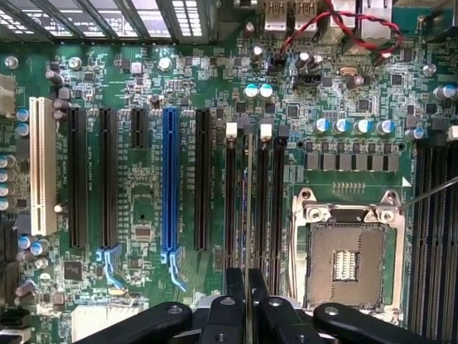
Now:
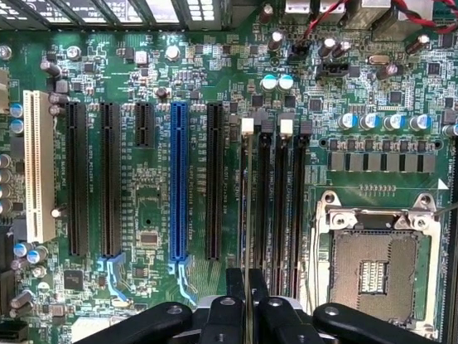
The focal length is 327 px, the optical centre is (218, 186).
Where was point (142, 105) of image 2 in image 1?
[137, 111]
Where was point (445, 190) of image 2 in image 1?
[408, 187]
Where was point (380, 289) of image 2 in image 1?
[352, 277]
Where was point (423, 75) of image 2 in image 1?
[388, 85]
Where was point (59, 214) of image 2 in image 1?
[60, 209]
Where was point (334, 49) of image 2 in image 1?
[308, 62]
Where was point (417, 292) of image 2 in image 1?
[385, 279]
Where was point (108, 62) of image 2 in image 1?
[106, 72]
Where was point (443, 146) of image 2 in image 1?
[406, 148]
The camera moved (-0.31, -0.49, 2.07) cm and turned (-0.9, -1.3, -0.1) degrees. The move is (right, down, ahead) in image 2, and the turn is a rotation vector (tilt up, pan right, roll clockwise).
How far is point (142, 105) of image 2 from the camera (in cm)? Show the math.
In image 1: (137, 111)
Lens distortion: small
With the camera's turn undone = (137, 111) rotated by (0.9, 1.3, 0.1) degrees = (145, 106)
Disparity in x = 145 - 142 = 3 px, too small to triangulate
Depth ≈ 18.3 cm
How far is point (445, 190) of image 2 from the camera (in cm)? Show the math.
In image 1: (408, 187)
Lens distortion: small
With the camera's turn undone = (408, 187) rotated by (0.9, 1.3, 0.1) degrees = (418, 182)
Disparity in x = 418 - 445 = -27 px
Pixels from centre = 418 - 218 = 200 px
Depth = (focal length × move right - pixels from centre × move ahead) / disparity = (327 × (-0.31) - 200 × 2.07) / (-27) = (-101.37 - 414) / (-27) = -515.37 / (-27) = 19.1 cm
